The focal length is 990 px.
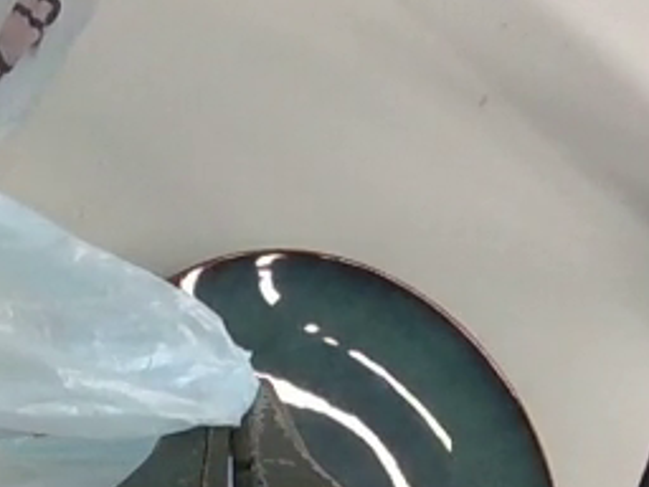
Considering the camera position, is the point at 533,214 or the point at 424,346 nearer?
the point at 424,346

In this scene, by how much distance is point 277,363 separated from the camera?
0.408m

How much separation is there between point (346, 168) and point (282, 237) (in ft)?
0.180

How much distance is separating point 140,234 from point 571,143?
0.863ft

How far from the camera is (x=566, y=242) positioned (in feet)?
1.733

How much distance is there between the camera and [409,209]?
0.489m

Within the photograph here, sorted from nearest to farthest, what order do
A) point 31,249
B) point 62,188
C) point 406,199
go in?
1. point 31,249
2. point 62,188
3. point 406,199

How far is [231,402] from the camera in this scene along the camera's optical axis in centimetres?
13.1

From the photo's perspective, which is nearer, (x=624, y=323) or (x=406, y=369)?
(x=406, y=369)

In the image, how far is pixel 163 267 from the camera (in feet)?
1.362

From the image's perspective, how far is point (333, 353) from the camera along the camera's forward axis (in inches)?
16.54

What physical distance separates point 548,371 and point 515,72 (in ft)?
0.577

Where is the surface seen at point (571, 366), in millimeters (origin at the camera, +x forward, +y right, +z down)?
(494, 120, 60)

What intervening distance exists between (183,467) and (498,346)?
386 mm

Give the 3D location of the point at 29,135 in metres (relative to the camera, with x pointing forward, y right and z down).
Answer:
(0.413, -0.126, -0.046)

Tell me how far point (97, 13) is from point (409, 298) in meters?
0.193

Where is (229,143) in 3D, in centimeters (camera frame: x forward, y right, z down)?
(45.8, -4.5, -4.7)

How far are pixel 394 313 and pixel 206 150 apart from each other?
0.367 feet

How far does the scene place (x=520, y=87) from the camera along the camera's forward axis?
563mm

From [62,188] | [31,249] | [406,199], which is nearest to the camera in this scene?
[31,249]

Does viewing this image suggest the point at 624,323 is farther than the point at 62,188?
Yes

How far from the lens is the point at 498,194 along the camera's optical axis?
52.0 centimetres

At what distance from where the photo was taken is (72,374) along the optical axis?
0.438 ft
